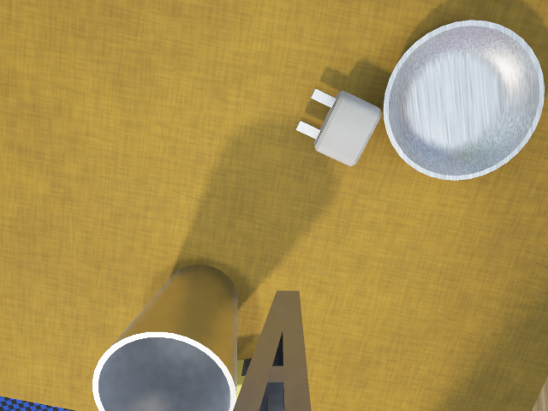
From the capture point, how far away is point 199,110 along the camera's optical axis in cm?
31.7

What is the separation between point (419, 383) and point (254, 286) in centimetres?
15.5

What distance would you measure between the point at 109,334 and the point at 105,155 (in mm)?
146

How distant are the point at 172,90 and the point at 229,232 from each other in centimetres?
10.7

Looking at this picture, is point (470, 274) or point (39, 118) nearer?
point (39, 118)

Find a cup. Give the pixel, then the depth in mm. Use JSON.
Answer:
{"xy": [171, 362], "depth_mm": 329}

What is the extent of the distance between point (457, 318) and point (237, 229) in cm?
17.9

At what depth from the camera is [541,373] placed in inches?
14.54

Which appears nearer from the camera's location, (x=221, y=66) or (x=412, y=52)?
(x=412, y=52)

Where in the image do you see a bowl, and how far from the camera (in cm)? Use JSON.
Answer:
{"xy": [463, 100], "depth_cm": 30.3}

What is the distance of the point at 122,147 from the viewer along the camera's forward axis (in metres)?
0.33

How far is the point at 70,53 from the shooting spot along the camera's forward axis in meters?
0.31

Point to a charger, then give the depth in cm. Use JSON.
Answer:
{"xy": [342, 126], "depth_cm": 29.2}

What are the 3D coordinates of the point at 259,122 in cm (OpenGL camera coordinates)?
(-1.0, 5.6, -31.8)

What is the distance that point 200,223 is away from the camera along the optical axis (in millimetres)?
343

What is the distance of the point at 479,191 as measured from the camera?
1.069ft

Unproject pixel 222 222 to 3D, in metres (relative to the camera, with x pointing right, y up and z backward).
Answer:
(-0.037, -0.012, -0.342)

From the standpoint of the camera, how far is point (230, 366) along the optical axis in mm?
262

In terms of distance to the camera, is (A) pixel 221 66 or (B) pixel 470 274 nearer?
(A) pixel 221 66

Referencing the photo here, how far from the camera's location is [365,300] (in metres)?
0.36
